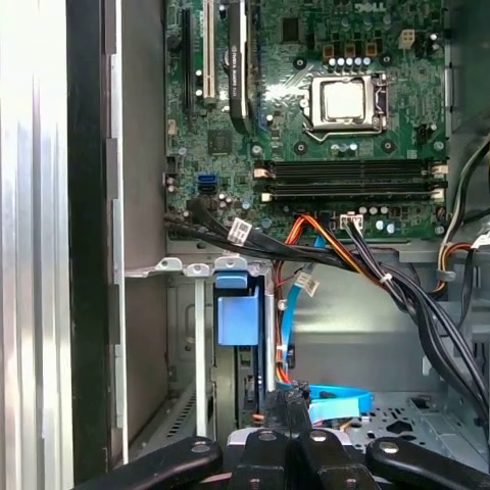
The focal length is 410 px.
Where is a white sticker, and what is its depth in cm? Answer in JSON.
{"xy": [241, 229], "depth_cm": 28.6}
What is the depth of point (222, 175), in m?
0.359
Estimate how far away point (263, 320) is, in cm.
23.0
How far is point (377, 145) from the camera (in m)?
0.351
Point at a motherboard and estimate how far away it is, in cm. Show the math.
Location: (304, 104)
Edges: (166, 119), (444, 119)
Apparent size = 444 - 166 = 278 px
Real size ≈ 24.4 cm
Distance from the camera = focal length * real size / apparent size = 410 * 24.4 / 278 = 36.0 cm
